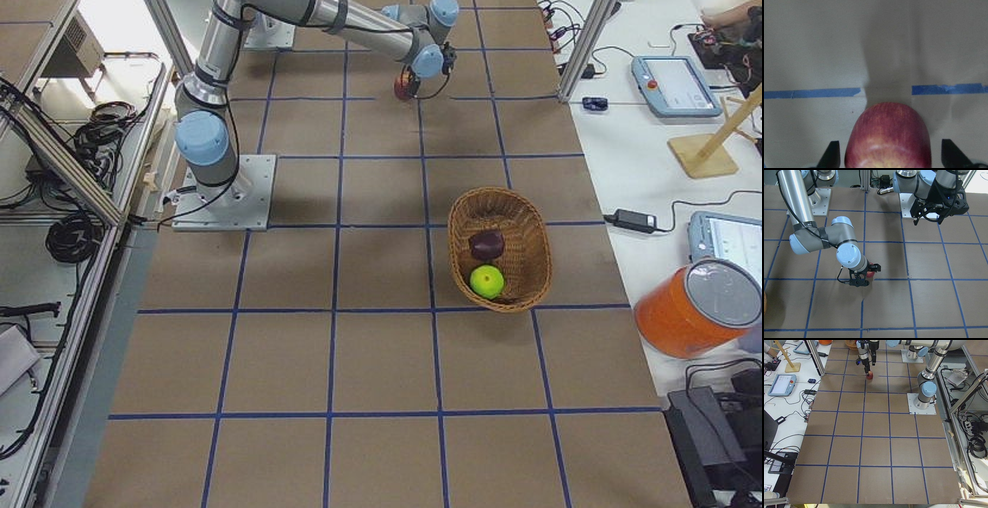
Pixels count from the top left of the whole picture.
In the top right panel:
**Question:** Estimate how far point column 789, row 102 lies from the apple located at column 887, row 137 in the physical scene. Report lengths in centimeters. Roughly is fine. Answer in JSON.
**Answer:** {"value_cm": 13}

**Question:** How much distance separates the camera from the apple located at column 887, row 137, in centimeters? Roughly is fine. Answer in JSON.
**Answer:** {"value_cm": 12}

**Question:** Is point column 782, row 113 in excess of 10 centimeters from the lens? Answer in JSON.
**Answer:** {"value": true}

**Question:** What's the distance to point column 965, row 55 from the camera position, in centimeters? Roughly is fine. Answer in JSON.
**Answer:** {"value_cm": 13}

